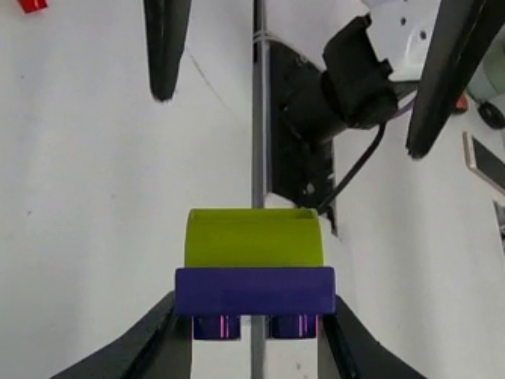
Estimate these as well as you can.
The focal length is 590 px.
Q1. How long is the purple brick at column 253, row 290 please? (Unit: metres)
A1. close to 0.031 m

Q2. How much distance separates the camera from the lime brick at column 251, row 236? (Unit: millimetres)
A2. Its depth is about 131 mm.

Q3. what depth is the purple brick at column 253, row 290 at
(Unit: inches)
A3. It's roughly 4.6 in from the lens.

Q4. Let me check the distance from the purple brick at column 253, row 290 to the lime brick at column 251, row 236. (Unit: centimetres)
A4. 1.8 cm or so.

